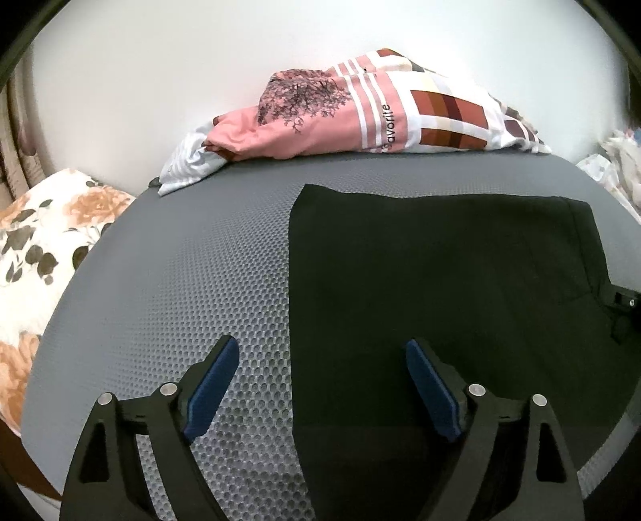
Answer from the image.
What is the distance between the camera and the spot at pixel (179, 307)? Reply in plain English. It's 7.3 inches away.
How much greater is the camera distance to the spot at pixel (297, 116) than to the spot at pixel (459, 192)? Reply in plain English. Looks like 2.9 inches.
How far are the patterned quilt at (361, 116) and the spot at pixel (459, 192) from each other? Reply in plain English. Estimated: 7.3 inches.
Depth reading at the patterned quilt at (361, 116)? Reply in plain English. I'd estimate 12.5 inches.
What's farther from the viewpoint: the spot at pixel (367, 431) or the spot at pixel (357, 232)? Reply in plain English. The farther one is the spot at pixel (357, 232).
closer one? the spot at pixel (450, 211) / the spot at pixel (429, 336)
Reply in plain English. The spot at pixel (429, 336) sits closer.
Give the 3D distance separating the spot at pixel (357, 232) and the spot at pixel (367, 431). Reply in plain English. Roughly 4.7 inches in a straight line.
